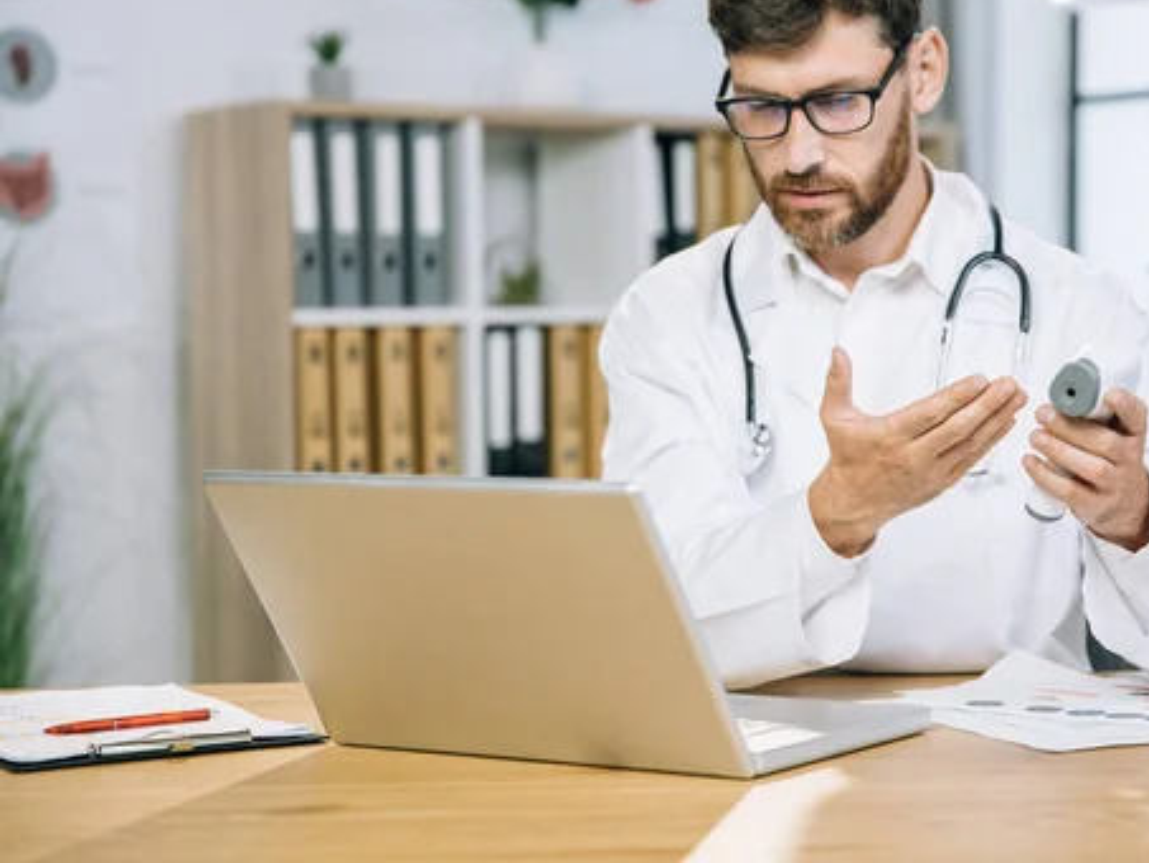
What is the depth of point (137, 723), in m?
1.665
